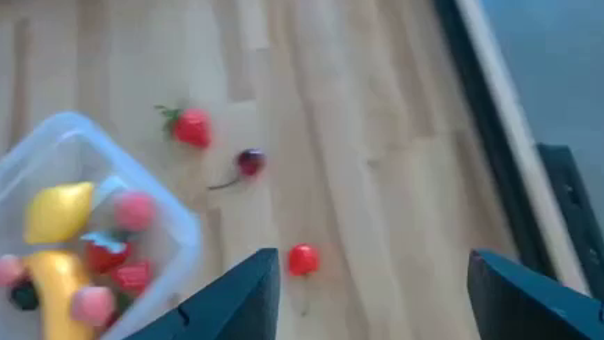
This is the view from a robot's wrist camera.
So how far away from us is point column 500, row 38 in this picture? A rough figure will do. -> I'd estimate 52 in.
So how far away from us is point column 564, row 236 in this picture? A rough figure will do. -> I'd estimate 13 in.
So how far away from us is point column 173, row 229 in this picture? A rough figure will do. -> I'd estimate 16 in.
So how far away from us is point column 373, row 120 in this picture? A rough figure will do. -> I'd estimate 16 in.
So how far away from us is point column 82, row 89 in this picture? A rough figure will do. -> I'd estimate 18 in.
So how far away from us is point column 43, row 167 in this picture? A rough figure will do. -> I'd estimate 17 in.
